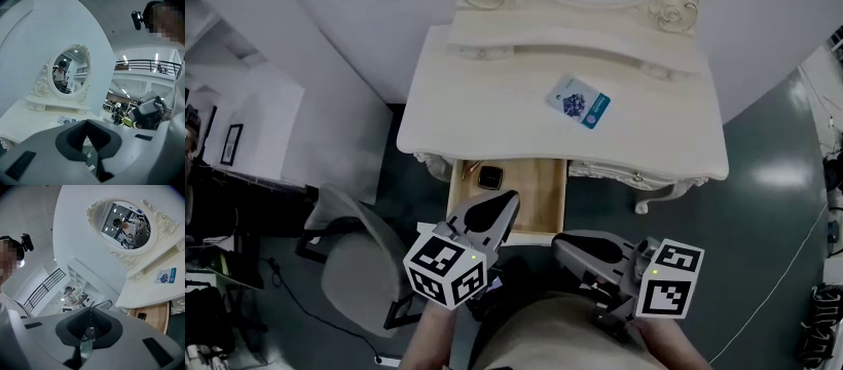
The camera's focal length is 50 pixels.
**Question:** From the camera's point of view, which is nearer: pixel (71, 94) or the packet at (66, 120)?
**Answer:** The packet at (66, 120)

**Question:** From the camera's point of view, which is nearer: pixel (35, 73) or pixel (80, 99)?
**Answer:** Pixel (35, 73)

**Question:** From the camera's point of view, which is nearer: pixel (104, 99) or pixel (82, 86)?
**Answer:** Pixel (82, 86)

